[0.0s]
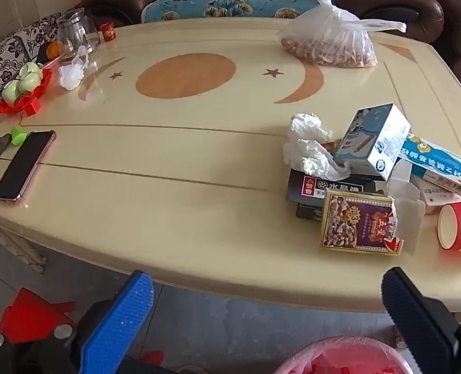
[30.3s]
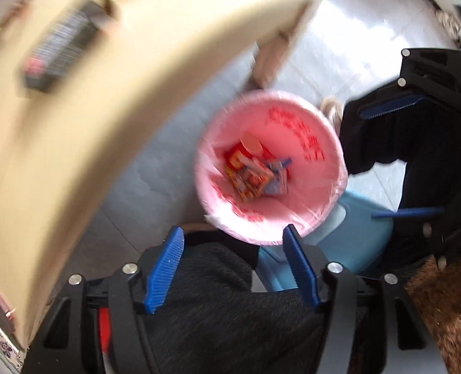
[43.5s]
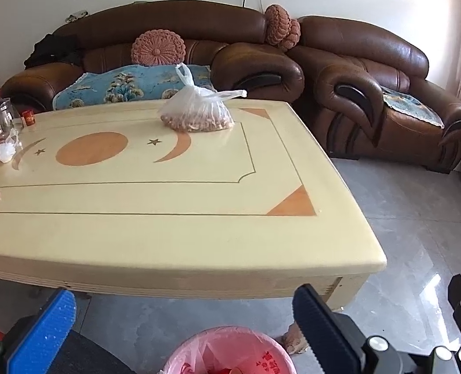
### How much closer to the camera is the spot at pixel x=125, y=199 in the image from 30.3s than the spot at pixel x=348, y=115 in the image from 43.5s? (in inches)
34.4 in.

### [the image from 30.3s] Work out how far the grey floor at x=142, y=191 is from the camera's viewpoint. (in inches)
Approx. 23.2 in.

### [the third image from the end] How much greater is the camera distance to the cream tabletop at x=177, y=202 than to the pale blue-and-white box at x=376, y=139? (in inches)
Approx. 2.8 in.

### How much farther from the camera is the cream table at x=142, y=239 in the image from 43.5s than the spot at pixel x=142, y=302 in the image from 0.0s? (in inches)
12.5 in.

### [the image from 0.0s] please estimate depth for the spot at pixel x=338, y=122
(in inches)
Approx. 16.0 in.

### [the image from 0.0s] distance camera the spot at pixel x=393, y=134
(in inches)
Approx. 10.6 in.

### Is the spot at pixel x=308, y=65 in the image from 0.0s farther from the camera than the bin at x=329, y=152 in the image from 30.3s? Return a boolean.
True

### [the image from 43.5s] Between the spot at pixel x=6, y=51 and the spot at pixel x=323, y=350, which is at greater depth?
The spot at pixel x=6, y=51.

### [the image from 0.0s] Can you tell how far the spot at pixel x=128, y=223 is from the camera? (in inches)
Approx. 12.8 in.

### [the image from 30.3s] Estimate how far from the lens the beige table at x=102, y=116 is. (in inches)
Approx. 4.7 in.

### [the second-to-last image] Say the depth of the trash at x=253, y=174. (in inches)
Approx. 19.5 in.

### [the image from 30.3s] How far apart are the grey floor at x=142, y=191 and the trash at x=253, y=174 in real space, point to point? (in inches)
Approx. 13.7 in.

